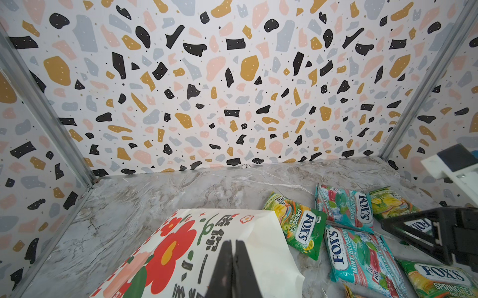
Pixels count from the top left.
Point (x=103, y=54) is 35.9 centimetres above the work surface.
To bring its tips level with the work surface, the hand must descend 32.2 centimetres.
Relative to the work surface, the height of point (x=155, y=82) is 29.2 centimetres.
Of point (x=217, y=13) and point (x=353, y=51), point (x=217, y=13) is higher.
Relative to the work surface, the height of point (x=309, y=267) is 0.0 centimetres.
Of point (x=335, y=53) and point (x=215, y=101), point (x=335, y=53) is higher.
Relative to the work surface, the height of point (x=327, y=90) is 25.8 centimetres.
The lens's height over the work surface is 41.9 centimetres.
